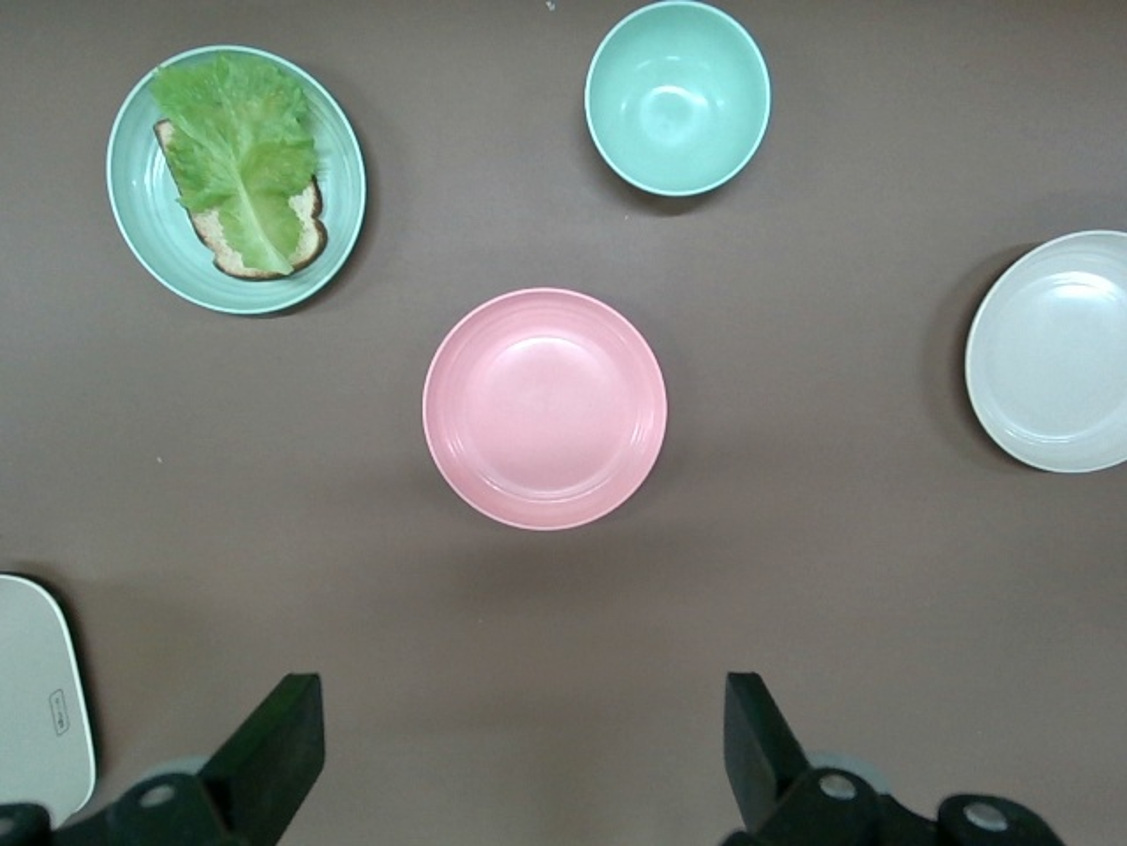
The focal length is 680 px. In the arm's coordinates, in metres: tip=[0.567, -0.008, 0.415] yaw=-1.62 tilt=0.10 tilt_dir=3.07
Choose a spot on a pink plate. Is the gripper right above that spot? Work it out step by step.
Pink plate: pixel (546, 388)
Spot straight below the gripper: (558, 413)
Error right in the picture: about -0.009 m
Error up in the picture: about 0.021 m
Picture right, in the arm's axes = (cos(yaw), sin(yaw)) = (cos(-1.62), sin(-1.62)) = (-0.049, -0.999)
Picture up, in the arm's axes = (-sin(yaw), cos(yaw)) = (0.999, -0.049)
Move = error right * picture right + error up * picture up = -0.009 * (-0.049, -0.999) + 0.021 * (0.999, -0.049) = (0.021, 0.008) m
Target = tip + move = (0.567, -0.008) + (0.021, 0.008) = (0.588, 0.000) m
Distance to move = sqrt(0.021^2 + 0.008^2) = 0.022 m
Lined up (within 0.02 m)? 0.022 >= 0.02, so no
